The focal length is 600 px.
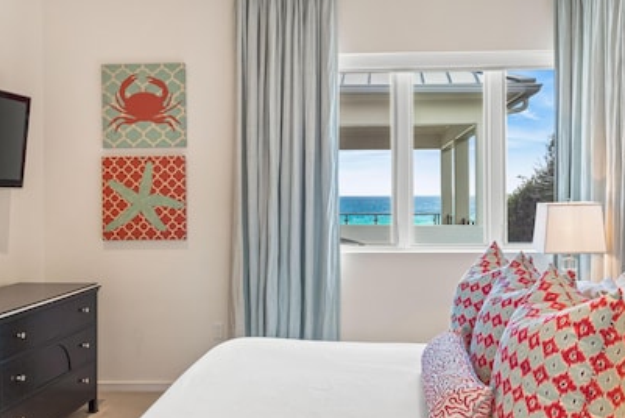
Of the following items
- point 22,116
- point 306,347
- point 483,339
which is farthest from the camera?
point 22,116

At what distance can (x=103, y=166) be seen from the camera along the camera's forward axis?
4.14 meters

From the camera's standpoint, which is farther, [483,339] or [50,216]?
[50,216]

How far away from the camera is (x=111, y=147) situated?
415 centimetres

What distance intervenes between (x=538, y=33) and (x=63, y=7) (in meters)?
3.17

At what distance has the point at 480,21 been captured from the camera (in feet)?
12.6

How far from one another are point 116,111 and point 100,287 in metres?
1.18

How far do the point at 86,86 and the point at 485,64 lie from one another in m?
2.69

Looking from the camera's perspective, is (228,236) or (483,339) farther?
(228,236)

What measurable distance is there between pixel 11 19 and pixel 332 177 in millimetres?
2210

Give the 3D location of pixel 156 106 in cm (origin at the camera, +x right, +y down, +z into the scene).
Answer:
(-103, -68, 410)

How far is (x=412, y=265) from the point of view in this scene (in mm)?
3972

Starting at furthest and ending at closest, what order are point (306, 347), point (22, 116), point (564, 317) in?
1. point (22, 116)
2. point (306, 347)
3. point (564, 317)

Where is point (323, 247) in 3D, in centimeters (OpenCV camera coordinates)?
(8, 25, 389)

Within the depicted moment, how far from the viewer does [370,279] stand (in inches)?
157

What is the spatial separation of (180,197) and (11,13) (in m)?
1.51

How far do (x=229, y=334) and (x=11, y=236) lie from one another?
58.1 inches

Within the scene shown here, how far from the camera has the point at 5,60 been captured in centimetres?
381

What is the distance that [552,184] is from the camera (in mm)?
3986

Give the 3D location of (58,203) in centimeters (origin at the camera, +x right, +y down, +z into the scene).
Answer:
(-170, -4, 420)

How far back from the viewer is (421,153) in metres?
4.16

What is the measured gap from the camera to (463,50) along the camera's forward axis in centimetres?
387
